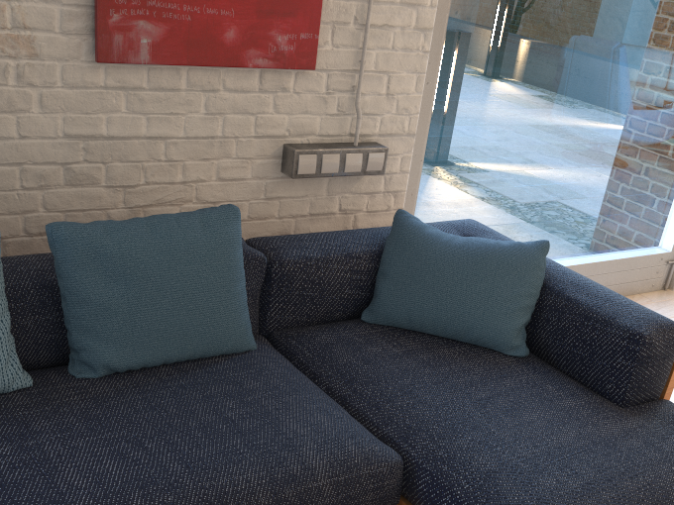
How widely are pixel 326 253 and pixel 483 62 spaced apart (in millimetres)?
1240

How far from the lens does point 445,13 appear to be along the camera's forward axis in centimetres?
335

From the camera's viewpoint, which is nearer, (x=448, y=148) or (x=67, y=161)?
(x=67, y=161)

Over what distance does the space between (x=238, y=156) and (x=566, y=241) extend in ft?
6.42

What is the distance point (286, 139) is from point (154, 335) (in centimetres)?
104

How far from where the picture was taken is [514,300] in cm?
276

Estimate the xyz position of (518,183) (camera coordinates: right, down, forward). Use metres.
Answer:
(0.82, -0.30, 3.97)

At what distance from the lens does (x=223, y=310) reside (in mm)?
2447

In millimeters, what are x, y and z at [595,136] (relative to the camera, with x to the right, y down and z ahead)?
(1197, -528, 4138)

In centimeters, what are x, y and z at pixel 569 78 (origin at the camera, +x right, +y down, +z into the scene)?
(101, -74, 391)

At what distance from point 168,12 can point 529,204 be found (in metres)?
2.00

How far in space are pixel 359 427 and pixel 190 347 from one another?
0.53 m

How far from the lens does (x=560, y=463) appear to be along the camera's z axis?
2173 millimetres

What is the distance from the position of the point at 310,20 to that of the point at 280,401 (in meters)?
1.33

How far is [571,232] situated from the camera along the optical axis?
430 centimetres

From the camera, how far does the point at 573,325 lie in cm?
271

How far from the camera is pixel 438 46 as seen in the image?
3379 millimetres

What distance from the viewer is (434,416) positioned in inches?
91.6

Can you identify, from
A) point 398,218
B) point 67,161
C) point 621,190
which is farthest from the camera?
point 621,190

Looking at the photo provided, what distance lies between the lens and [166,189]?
9.59 feet

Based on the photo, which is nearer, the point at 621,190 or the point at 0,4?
the point at 0,4

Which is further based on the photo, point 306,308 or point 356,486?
point 306,308

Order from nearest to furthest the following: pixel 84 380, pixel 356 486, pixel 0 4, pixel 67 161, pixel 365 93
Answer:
pixel 356 486, pixel 84 380, pixel 0 4, pixel 67 161, pixel 365 93
